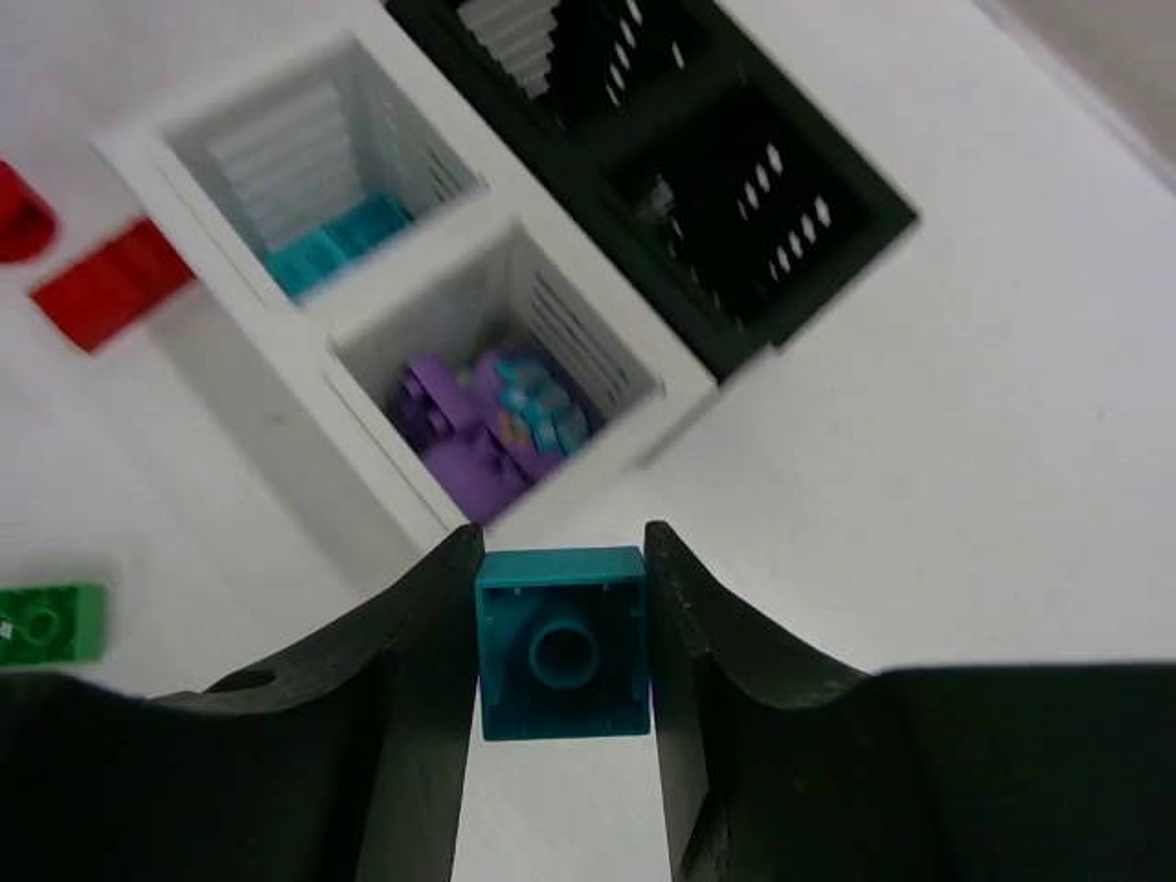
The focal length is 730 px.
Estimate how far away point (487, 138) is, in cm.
24.8
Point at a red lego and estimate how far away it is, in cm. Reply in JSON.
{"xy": [103, 293], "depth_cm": 32.5}
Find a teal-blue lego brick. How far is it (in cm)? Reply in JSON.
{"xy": [561, 614], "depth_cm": 12.3}
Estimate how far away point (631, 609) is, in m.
0.124
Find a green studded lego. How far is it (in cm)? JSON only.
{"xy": [50, 623], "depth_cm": 28.9}
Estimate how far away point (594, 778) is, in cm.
32.3
